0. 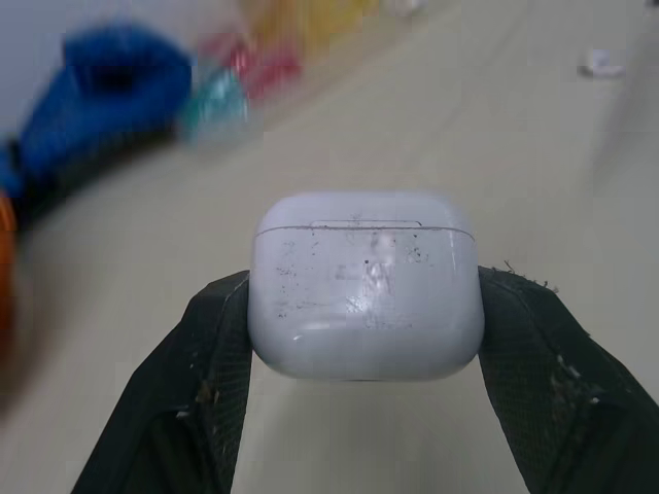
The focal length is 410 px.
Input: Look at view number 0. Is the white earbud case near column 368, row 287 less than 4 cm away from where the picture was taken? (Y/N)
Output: N
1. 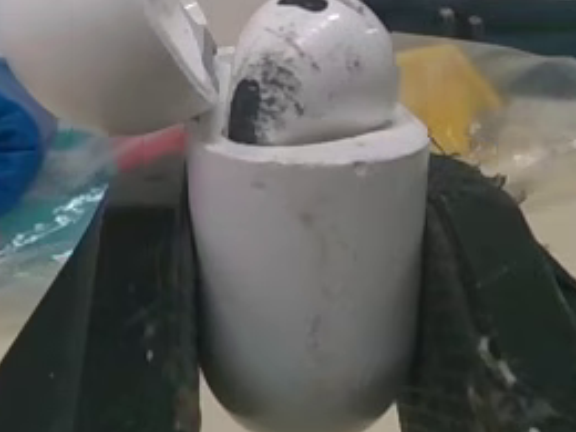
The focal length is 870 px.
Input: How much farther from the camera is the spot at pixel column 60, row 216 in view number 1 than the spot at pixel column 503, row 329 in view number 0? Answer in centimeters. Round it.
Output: 35 cm
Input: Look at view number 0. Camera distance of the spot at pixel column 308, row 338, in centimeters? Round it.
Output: ~8 cm
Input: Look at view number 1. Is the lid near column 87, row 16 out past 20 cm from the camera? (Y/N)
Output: N
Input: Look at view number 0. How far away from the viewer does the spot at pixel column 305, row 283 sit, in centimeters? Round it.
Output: ~8 cm
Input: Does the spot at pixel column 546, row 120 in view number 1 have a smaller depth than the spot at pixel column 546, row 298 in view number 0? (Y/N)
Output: N
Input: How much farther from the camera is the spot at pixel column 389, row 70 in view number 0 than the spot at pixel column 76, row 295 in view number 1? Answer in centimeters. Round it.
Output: 34 cm
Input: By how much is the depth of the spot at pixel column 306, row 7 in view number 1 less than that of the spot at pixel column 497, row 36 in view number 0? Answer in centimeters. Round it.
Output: 32 cm
